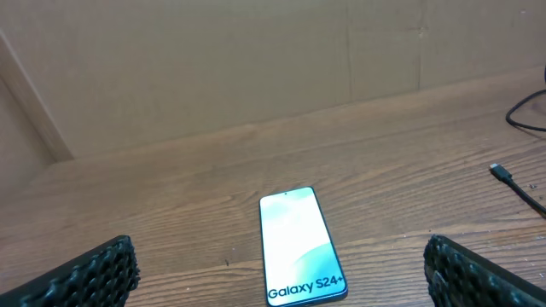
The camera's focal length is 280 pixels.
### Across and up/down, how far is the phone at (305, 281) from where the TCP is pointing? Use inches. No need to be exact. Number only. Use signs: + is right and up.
[+1, -6]

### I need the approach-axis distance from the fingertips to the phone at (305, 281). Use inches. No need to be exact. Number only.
4

